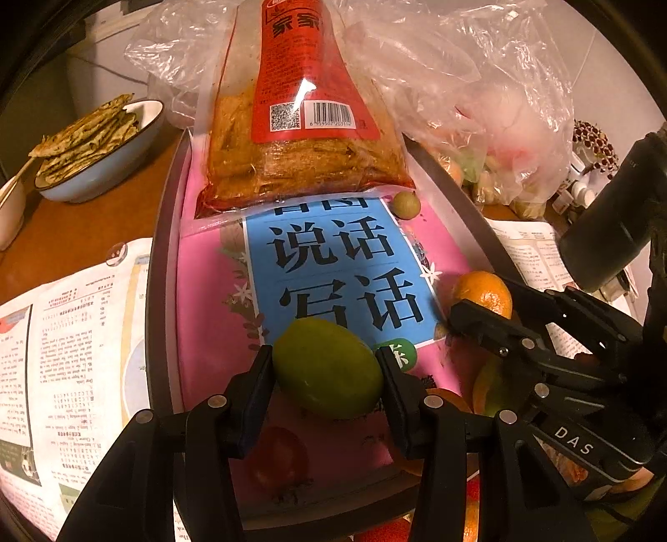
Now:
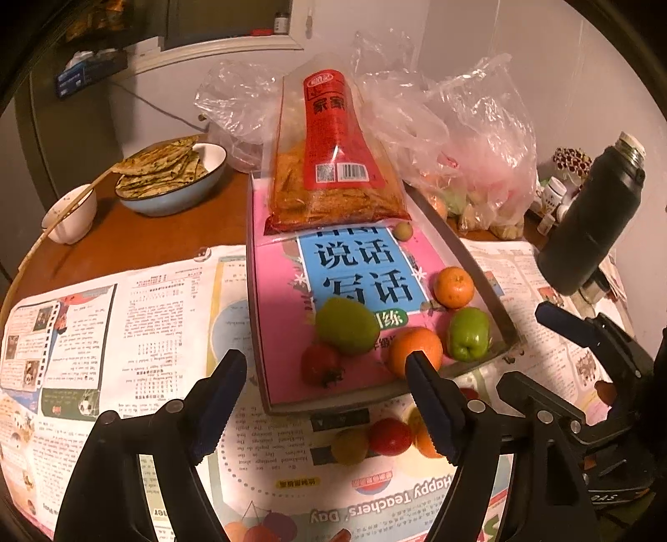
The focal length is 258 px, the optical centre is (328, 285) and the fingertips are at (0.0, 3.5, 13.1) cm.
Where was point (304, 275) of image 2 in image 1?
[250, 285]
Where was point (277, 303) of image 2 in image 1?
[205, 339]
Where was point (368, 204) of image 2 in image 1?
[353, 163]
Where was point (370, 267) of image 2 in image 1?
[357, 266]
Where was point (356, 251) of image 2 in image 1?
[335, 237]
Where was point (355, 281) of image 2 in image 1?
[332, 293]
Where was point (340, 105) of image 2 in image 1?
[313, 23]
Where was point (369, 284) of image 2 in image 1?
[356, 298]
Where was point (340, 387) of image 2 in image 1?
[309, 492]
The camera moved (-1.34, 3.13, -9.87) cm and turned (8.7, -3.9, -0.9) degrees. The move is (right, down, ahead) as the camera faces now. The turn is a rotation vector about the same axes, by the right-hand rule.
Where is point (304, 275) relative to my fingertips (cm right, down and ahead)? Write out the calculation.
In image 1: (250, 285)
Lens distortion: small
With the camera's turn undone = (250, 285) rotated by (-8.7, 3.9, 0.9) degrees = (268, 323)
Shift in y = 323 - 275 = 48 px
Pixels from centre = 323 - 285 = 38 px
Depth = (focal length · move down - pixels from centre · move ahead) / shift = (258 · 3.13 - 38 · (-9.87)) / 48 = (807.54 - (-375.06)) / 48 = 1182.6 / 48 = 24.6 cm
Right of the camera = (x - centre x) · depth / focal length = (304 - 328) · 24.6 / 258 = -2.3 cm
Down from the camera = (y - centre y) · depth / focal length = (275 - 285) · 24.6 / 258 = -1.0 cm
From the fingertips = (right, down, depth) - fingertips = (-2.3, -1.0, 24.6) - (0.0, 3.5, 13.1) = (-2.3, -4.5, 11.5) cm
Between the fingers? no
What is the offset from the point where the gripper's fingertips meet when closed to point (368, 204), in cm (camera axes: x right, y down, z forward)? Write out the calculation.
In image 1: (353, 163)
Lens distortion: small
With the camera's turn undone = (353, 163) rotated by (-8.7, 3.9, 0.9) degrees = (370, 208)
Shift in y = 208 - 204 = 4 px, too small to triangulate
Depth by eye ≈ 28.0 cm
Right of the camera ≈ 4.5 cm
Down from the camera ≈ -9.2 cm
From the fingertips = (right, down, depth) - fingertips = (4.5, -9.2, 28.0) - (0.0, 3.5, 13.1) = (4.5, -12.7, 14.9) cm
Between the fingers? no
